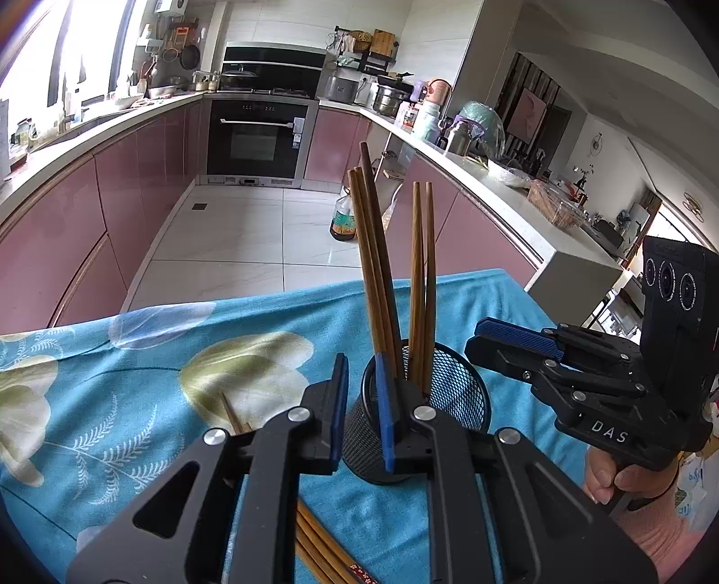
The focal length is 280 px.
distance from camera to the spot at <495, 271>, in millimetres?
About 503mm
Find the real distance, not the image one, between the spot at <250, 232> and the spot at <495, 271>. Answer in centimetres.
About 147.2cm
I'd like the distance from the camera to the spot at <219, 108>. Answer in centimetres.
About 149.8cm
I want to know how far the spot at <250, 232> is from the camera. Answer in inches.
About 62.4in
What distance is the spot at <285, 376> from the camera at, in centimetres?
About 24.0cm
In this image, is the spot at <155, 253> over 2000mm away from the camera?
No
